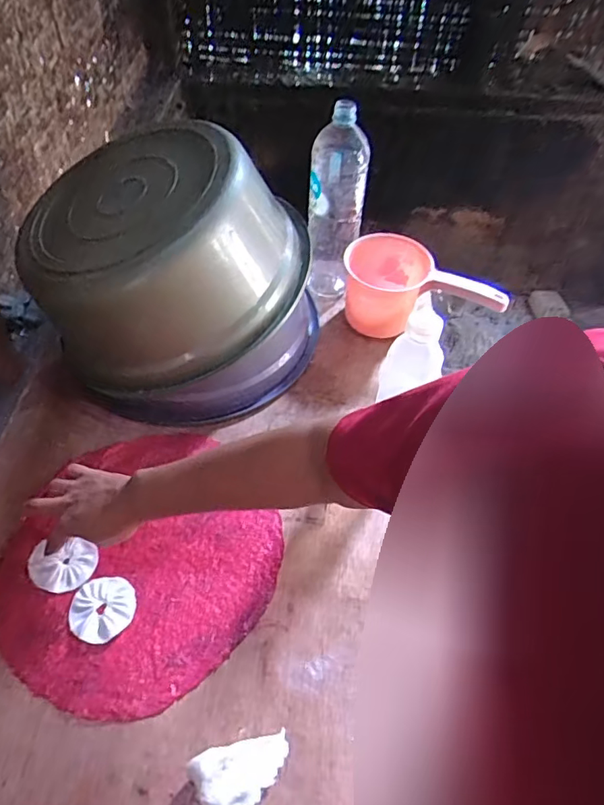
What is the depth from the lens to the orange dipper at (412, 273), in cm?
90.2
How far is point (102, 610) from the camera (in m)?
0.62
